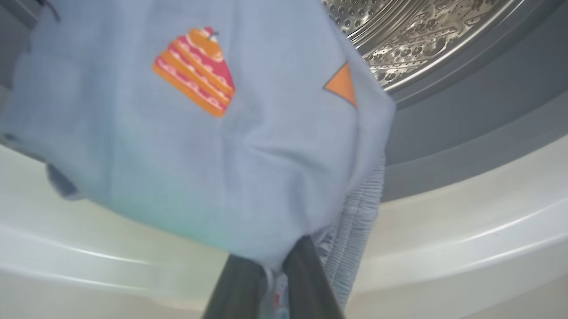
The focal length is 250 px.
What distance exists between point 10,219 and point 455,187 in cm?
24.4

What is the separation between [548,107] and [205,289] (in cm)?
21.6

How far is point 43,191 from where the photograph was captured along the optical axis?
0.115 m

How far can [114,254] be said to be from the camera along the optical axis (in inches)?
6.03

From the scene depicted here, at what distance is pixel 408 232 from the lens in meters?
0.160

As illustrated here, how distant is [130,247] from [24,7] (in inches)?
5.71

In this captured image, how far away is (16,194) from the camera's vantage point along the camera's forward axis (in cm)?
11.3

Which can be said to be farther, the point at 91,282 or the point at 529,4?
the point at 91,282

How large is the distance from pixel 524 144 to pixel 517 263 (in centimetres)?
11.6

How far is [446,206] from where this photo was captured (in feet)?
0.474

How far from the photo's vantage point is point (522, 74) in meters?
0.106

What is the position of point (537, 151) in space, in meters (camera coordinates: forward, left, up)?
(0.120, -0.128, 0.004)

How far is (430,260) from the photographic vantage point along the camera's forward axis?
0.167m

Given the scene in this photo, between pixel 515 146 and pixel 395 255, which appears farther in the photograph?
pixel 395 255

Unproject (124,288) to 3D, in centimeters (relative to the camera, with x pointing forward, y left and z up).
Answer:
(15.7, 10.8, -8.7)

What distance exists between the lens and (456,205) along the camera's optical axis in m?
0.144

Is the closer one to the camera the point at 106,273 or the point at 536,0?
the point at 536,0

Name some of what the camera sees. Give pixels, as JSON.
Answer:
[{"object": "perforated steel drum", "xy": [411, 26]}, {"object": "grey gasket", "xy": [487, 97]}, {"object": "clothes", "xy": [200, 148]}]
